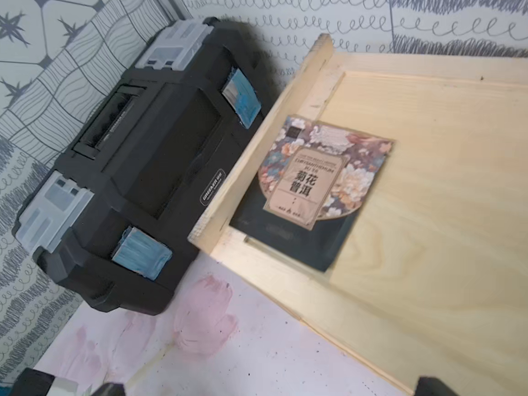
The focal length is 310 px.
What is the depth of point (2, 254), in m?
0.496
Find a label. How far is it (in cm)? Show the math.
Pixel: (296, 199)
Endpoints: (286, 219), (321, 152)
Span in the image = sqrt((321 - 286)^2 + (219 - 152)^2) = 76 px
Real span: about 4.8 cm
Depth = focal length * real span / span in the image = 310 * 4.8 / 76 = 19.6 cm
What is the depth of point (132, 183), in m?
0.372
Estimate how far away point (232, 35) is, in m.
0.431
